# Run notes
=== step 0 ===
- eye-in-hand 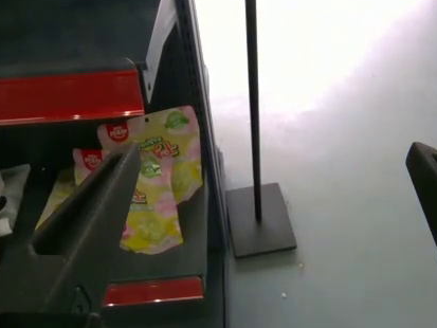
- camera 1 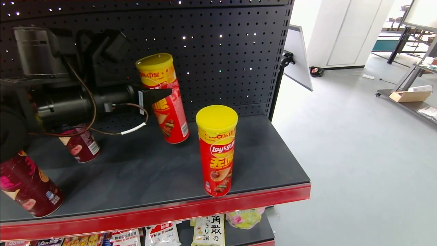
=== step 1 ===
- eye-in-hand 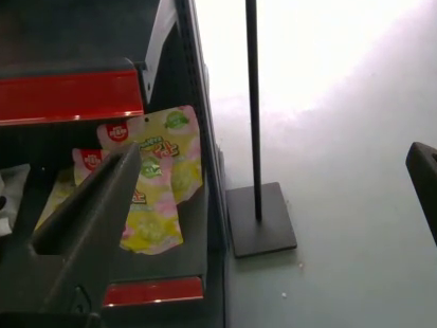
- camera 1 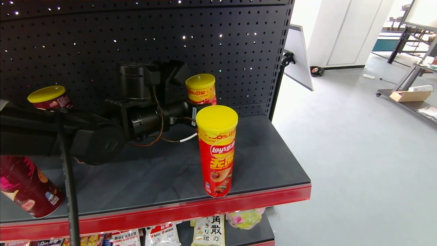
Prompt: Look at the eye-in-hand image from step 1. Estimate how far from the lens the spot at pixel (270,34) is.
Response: 206.6cm

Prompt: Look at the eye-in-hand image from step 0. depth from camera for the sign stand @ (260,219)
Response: 121.6cm

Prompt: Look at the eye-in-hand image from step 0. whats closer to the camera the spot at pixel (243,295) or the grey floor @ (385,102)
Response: the spot at pixel (243,295)

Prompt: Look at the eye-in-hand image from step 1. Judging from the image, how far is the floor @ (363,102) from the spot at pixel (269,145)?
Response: 56.5cm

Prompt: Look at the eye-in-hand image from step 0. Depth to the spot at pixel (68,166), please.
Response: 83.7cm

